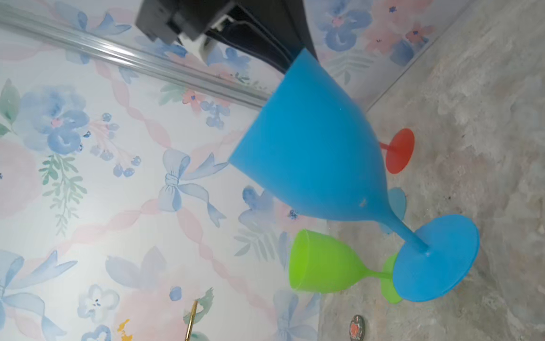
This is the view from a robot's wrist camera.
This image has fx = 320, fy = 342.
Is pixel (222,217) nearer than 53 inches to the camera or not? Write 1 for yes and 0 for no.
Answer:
1
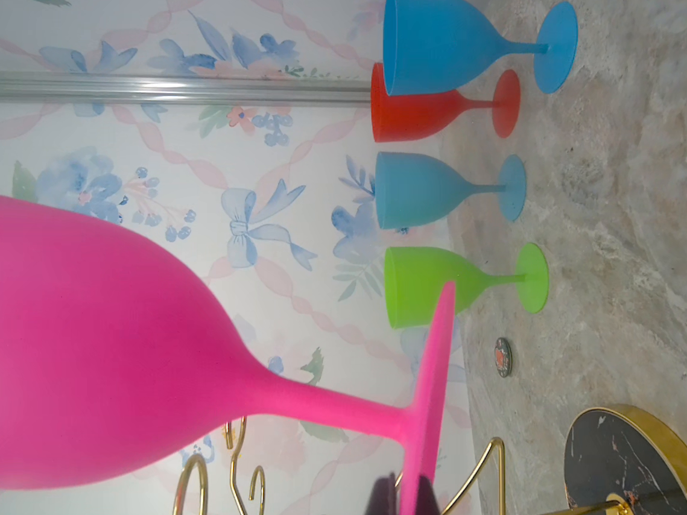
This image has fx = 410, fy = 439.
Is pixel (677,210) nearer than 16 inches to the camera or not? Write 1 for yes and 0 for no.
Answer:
1
